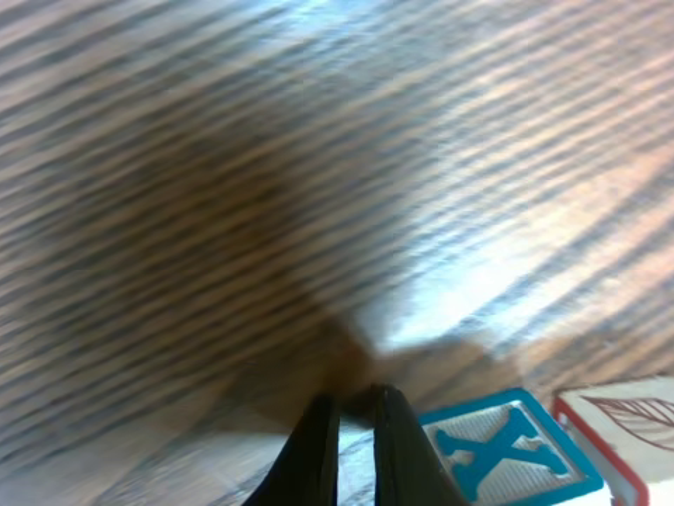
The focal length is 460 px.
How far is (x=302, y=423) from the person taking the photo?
0.257 ft

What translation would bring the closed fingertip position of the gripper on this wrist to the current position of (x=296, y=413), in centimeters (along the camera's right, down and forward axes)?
(-1.0, 0.0, 0.0)

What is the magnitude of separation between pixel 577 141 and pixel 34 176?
0.096 metres

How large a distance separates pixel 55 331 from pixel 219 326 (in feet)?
0.095

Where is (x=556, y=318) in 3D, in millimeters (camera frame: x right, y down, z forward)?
(47, 14, 97)

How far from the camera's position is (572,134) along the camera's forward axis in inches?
3.33

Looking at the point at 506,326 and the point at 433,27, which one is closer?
the point at 433,27

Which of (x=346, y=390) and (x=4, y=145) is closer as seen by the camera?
(x=4, y=145)

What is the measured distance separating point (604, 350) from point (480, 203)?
0.048m

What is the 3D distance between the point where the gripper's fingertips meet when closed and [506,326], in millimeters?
39

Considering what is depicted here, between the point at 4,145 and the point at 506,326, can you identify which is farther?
the point at 506,326

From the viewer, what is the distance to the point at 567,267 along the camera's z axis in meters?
0.093

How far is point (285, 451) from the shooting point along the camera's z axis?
0.070m

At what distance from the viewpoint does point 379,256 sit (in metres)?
0.087

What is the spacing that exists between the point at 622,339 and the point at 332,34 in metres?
0.090

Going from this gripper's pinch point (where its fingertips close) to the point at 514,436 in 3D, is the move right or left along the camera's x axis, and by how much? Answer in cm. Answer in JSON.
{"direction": "right", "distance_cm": 3.3}

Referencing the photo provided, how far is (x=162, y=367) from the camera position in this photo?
88 millimetres

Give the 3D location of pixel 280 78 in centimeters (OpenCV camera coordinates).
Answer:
(-0.9, -2.9, 7.5)

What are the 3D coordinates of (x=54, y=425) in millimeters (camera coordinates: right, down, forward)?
(-55, 33, 89)

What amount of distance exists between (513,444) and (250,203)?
6.8cm

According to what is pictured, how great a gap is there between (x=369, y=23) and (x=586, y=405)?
8.9 centimetres

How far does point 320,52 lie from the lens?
0.075m

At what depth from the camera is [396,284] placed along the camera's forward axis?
0.089 m

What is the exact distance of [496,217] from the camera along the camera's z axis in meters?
0.088
